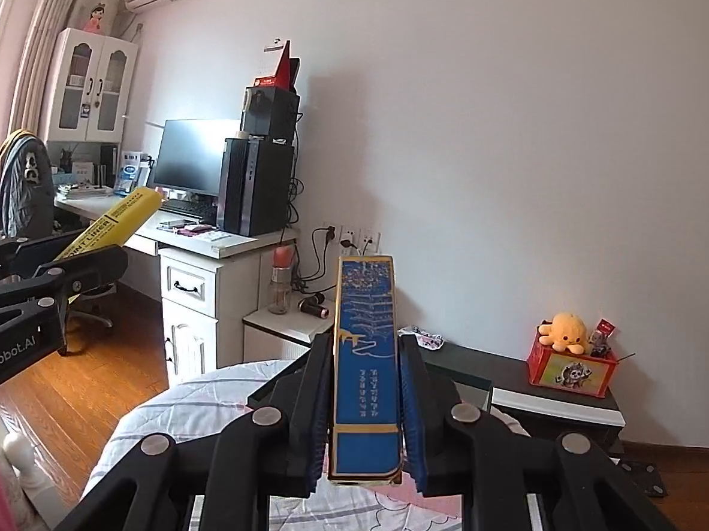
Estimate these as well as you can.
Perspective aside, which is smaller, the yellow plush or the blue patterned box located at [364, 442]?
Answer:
blue patterned box
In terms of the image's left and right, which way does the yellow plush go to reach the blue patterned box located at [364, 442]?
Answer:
left
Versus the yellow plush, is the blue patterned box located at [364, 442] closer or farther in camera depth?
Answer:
closer
